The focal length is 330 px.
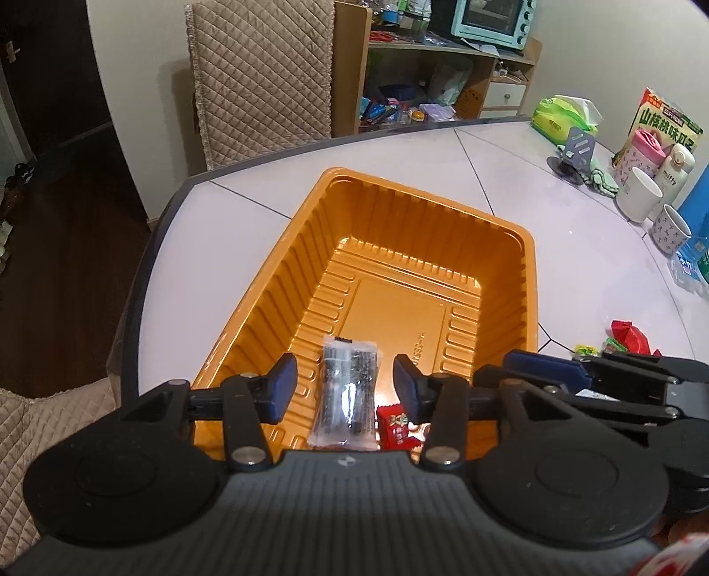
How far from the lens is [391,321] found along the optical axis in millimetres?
291

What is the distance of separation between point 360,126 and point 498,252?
857 millimetres

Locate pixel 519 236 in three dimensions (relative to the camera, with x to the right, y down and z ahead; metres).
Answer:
(0.165, -0.042, 0.284)

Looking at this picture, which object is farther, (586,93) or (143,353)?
(586,93)

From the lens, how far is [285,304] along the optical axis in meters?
0.255

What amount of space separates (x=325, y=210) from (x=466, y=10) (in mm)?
1122

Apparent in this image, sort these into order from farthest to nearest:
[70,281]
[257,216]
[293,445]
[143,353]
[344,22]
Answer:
[70,281]
[344,22]
[257,216]
[143,353]
[293,445]

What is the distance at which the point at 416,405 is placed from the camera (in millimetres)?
101

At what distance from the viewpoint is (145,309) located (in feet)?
0.909

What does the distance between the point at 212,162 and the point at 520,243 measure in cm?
92.8

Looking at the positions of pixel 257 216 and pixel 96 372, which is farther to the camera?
pixel 96 372

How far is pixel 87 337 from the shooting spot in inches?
38.08

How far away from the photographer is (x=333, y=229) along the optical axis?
32.1 cm

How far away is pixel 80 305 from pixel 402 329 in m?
1.380

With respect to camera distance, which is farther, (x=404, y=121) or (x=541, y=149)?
(x=404, y=121)

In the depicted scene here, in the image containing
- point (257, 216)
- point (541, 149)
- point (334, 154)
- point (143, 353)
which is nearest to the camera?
point (143, 353)

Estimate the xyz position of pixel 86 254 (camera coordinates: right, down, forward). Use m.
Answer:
(-1.226, -0.121, 1.196)

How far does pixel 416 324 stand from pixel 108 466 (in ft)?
0.883

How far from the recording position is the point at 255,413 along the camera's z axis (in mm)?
79

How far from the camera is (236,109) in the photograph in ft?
2.778

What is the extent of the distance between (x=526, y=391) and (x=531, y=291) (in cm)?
19.1

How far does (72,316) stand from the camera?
100.8 cm

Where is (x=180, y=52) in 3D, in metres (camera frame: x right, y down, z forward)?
(-0.550, -0.755, 0.796)
